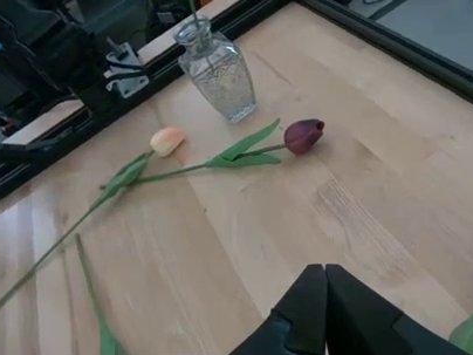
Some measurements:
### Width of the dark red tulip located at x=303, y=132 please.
4 centimetres

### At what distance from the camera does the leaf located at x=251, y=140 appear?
44 centimetres

